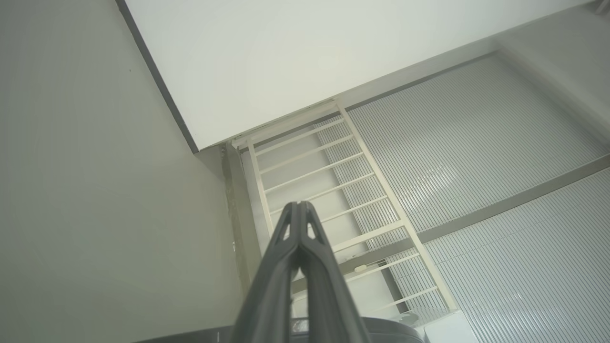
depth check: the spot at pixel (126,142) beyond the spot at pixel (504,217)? No
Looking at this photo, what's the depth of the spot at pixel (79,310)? Roughly 54 centimeters.
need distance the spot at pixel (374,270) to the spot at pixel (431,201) Best guess: 58 centimeters.
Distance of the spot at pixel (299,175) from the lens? That's 168 centimeters.
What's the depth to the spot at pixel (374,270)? Roughly 136 centimeters.
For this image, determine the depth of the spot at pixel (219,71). 130 centimeters, roughly.
